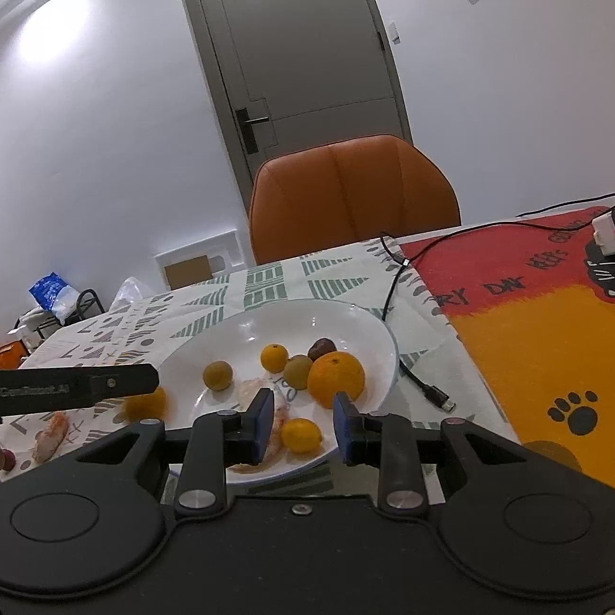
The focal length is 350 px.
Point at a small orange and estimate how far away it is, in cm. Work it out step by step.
Position in the image: (338, 371)
Edge pixels: (308, 388), (363, 369)
Apparent span = sqrt((363 - 308)^2 + (388 - 369)^2) = 58 px
Physical span ≈ 4.1 cm
Distance from the camera = focal length * physical span / apparent span = 350 * 4.1 / 58 = 24.7 cm
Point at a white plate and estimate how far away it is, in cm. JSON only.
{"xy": [293, 323], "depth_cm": 33.2}
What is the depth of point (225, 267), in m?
1.776
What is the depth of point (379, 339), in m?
0.262
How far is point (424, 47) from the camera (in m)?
1.020
